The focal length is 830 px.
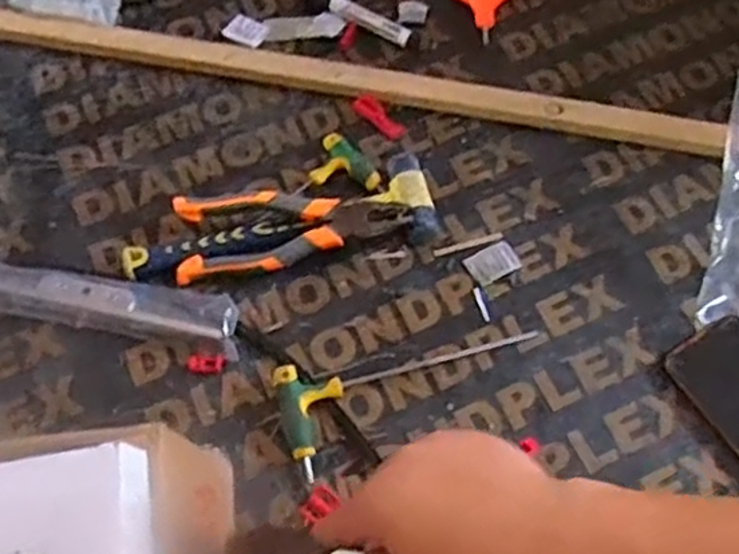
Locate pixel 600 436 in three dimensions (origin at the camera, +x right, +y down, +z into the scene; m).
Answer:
(0.176, 0.122, 0.627)

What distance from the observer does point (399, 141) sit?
0.77m

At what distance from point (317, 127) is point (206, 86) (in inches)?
4.57

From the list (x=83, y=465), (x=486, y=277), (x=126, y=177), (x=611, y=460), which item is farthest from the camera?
(x=126, y=177)

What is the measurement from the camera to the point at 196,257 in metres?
0.69

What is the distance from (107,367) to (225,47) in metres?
0.33

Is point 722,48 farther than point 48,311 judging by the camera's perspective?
Yes

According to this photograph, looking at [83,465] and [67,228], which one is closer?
[83,465]

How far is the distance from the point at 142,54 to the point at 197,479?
0.47 metres

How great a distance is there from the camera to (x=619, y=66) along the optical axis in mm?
795

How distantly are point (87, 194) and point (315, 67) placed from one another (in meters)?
0.24

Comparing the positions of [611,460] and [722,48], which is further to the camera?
[722,48]

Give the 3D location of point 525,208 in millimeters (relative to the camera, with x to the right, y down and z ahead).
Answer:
(138, -61, 728)

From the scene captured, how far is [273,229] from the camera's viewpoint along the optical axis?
0.70 metres

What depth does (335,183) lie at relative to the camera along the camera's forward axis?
74.8 cm

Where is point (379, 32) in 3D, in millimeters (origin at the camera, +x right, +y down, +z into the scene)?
(10, -239, 815)

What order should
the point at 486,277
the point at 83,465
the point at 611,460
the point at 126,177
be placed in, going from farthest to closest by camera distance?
the point at 126,177
the point at 486,277
the point at 611,460
the point at 83,465

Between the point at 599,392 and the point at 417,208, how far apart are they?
21.0 cm

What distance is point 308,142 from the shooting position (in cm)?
77.2

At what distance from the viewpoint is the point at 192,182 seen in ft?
2.49

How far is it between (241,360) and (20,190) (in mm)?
276

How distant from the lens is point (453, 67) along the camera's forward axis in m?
0.81

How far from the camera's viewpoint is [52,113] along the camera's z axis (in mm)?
817
